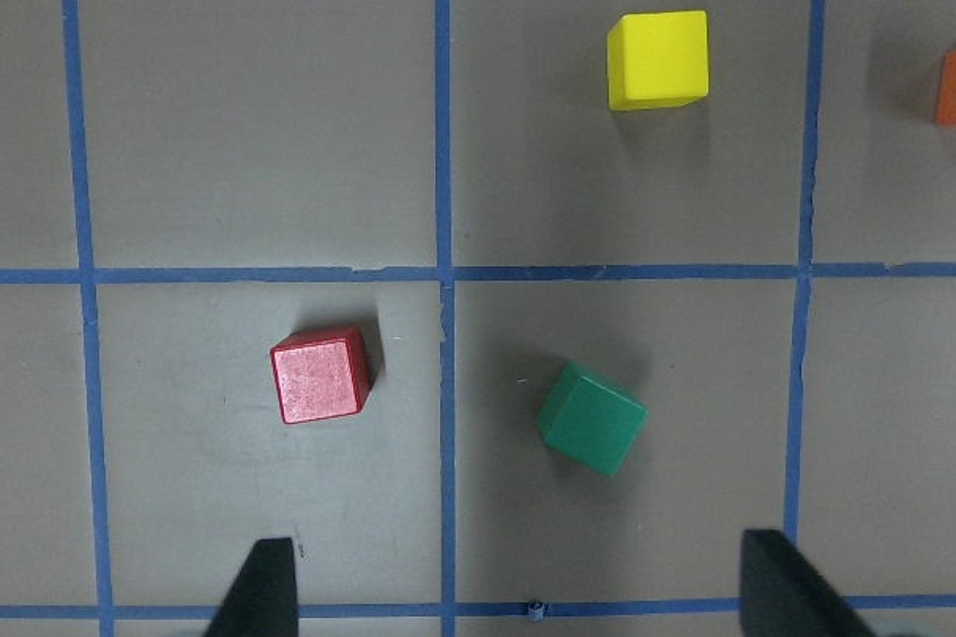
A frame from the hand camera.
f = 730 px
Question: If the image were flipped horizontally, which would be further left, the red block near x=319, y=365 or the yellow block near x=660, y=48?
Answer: the yellow block

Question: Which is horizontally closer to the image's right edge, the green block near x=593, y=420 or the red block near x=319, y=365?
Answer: the green block

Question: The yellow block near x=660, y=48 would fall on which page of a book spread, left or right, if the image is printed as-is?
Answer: right

